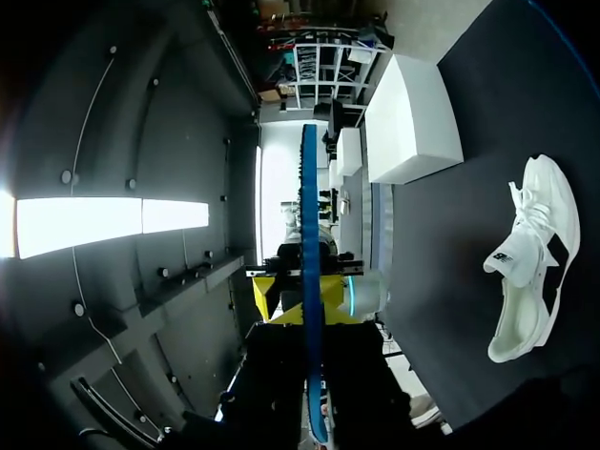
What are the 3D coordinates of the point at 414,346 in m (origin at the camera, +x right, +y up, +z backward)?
(0.397, -0.433, -0.527)

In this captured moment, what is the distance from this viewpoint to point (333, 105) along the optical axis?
3087 millimetres

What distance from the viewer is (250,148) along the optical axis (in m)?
4.671

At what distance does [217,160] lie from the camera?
427.0cm

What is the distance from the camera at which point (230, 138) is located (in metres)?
4.671

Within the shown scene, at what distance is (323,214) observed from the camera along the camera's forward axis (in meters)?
4.325

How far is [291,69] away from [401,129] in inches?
138.05

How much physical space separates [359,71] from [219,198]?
4.247 m

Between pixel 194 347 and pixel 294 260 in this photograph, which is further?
pixel 194 347

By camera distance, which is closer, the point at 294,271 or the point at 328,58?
the point at 294,271

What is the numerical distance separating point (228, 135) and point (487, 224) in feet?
17.710

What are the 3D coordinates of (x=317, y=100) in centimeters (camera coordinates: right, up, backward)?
(33.9, 285.0, -393.7)

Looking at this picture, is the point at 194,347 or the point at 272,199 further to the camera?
the point at 272,199

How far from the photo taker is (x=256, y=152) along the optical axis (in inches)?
183.76

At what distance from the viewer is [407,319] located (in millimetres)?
617

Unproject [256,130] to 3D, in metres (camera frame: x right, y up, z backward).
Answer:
(-1.149, 2.410, -4.620)

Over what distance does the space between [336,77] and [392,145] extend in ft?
12.272

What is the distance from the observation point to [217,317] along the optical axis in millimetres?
4028

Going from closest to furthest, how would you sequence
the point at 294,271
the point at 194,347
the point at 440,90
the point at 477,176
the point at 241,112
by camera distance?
the point at 294,271
the point at 477,176
the point at 440,90
the point at 194,347
the point at 241,112

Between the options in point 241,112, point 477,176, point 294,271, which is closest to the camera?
point 294,271

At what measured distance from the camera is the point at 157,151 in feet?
7.459

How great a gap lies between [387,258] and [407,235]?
254 millimetres

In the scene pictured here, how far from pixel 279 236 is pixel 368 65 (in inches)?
165.24
